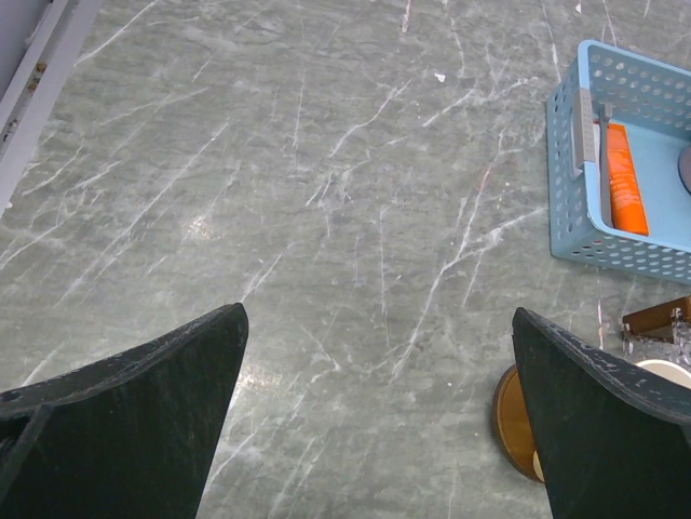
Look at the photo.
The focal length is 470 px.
**Question:** What is the forward (approach-axis) distance from the jaw tips to the orange tube in cm? Round it. Say it as you would aloud.
**Answer:** twenty-five centimetres

**Question:** Is the orange tube to the gripper's left or to its right?
**Answer:** right

